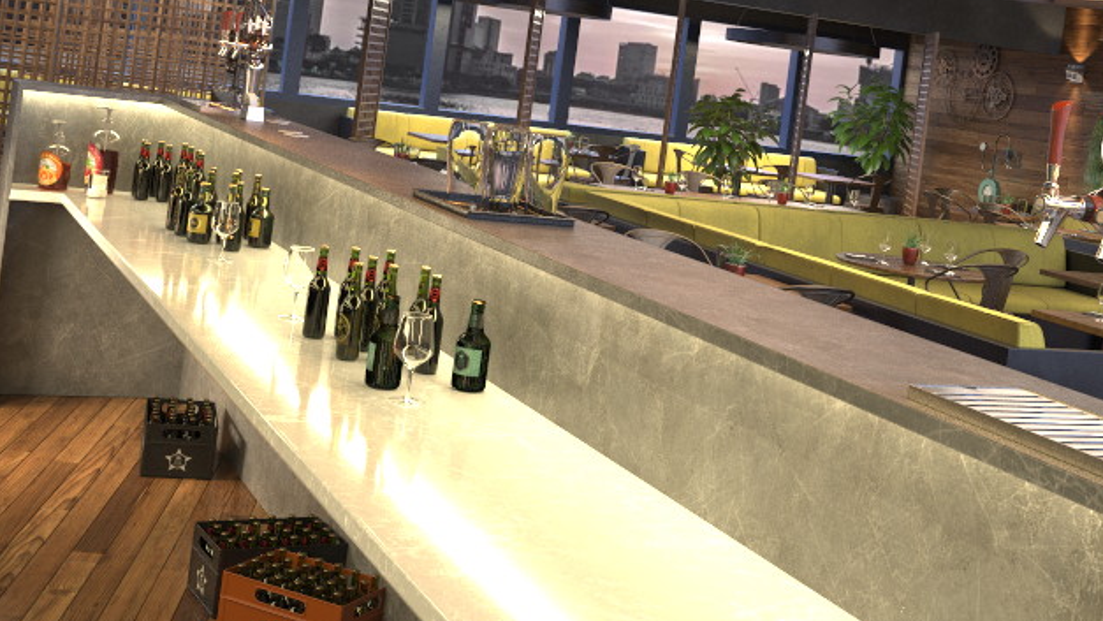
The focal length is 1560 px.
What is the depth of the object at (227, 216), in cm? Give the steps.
Endpoints: (229, 186), (225, 250)
Physical span ≈ 24.3 cm
Span in pixels = sqrt((229 - 225)^2 + (250 - 186)^2) = 64 px
Depth = focal length * physical span / span in pixels = 1560 * 24.3 / 64 = 592.3 cm
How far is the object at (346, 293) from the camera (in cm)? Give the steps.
Endpoints: (360, 250), (337, 339)
Physical span ≈ 25.7 cm
Span in pixels = sqrt((360 - 337)^2 + (339 - 250)^2) = 92 px
Depth = focal length * physical span / span in pixels = 1560 * 25.7 / 92 = 435.8 cm
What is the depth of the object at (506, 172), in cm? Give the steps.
Endpoints: (507, 124), (499, 211)
Physical span ≈ 20.6 cm
Span in pixels = sqrt((507 - 499)^2 + (211 - 124)^2) = 87 px
Depth = focal length * physical span / span in pixels = 1560 * 20.6 / 87 = 369.4 cm
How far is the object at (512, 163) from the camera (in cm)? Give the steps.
Endpoints: (511, 125), (508, 210)
Physical span ≈ 20.7 cm
Span in pixels = sqrt((511 - 508)^2 + (210 - 125)^2) = 85 px
Depth = focal length * physical span / span in pixels = 1560 * 20.7 / 85 = 379.9 cm
